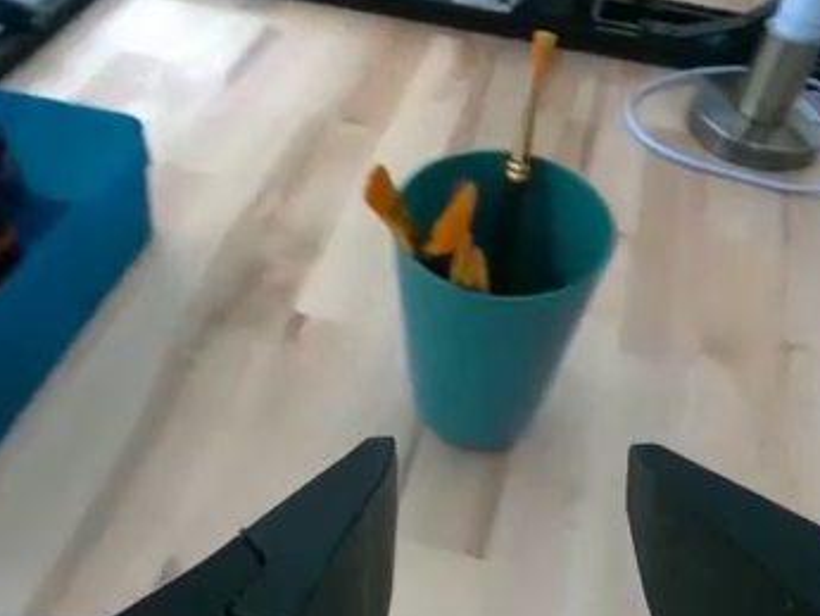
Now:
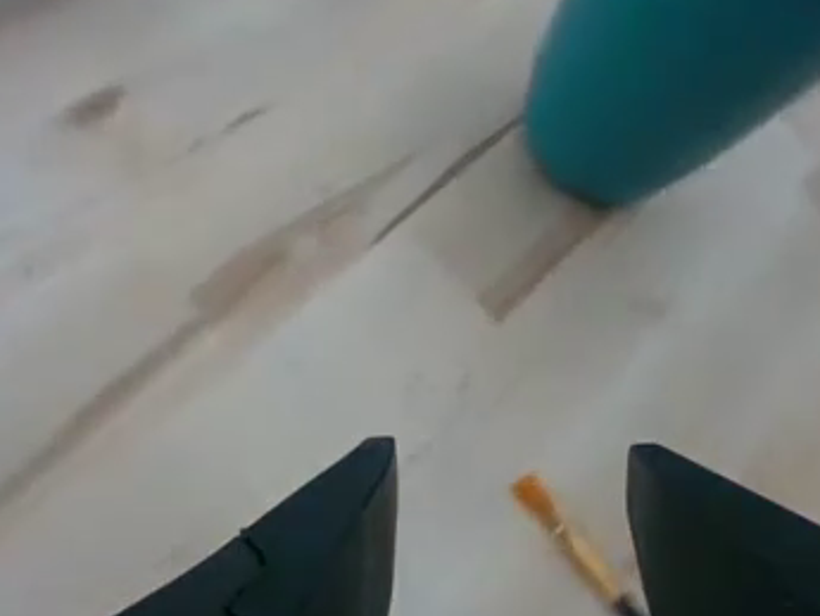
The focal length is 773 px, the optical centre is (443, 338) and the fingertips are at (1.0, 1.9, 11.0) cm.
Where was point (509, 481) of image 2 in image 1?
out of view
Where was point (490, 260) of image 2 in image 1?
[457, 525]
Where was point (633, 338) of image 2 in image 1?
[573, 519]
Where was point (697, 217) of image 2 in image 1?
[567, 414]
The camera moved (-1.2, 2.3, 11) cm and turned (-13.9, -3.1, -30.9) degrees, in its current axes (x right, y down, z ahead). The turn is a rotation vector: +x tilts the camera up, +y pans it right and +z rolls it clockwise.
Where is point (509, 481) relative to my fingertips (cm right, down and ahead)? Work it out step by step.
Same point in image 1: out of view, so can't triangulate
Depth by eye ~ 21.9 cm
Right of the camera = (x - centre x) * depth / focal length = (509 - 443) * 21.9 / 773 = 1.9 cm
Down from the camera = (y - centre y) * depth / focal length = (481 - 338) * 21.9 / 773 = 4.1 cm
Offset = (right, down, depth) - fingertips = (1.9, 4.1, 21.9) - (1.0, 1.9, 11.0) = (0.9, 2.2, 10.9) cm
Between the fingers? no
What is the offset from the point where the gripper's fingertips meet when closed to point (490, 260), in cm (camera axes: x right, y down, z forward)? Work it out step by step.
Same point in image 1: (457, 525)
Lens distortion: small
Without the rotation = (457, 525) rotated by (13.9, 3.1, 30.9) degrees = (449, 335)
Disparity in y = 335 - 260 = 75 px
Pixels from centre = 335 - 338 = -3 px
Depth = (focal length * move down - pixels from centre * move ahead) / disparity = (773 * 2.3 - (-3) * 11) / 75 = (1777.9 - (-33)) / 75 = 1810.9 / 75 = 24.1 cm
Right of the camera = (x - centre x) * depth / focal length = (490 - 443) * 24.1 / 773 = 1.5 cm
Down from the camera = (y - centre y) * depth / focal length = (260 - 338) * 24.1 / 773 = -2.4 cm
Offset = (right, down, depth) - fingertips = (1.5, -2.4, 24.1) - (1.0, 1.9, 11.0) = (0.5, -4.3, 13.1) cm
Between the fingers? no
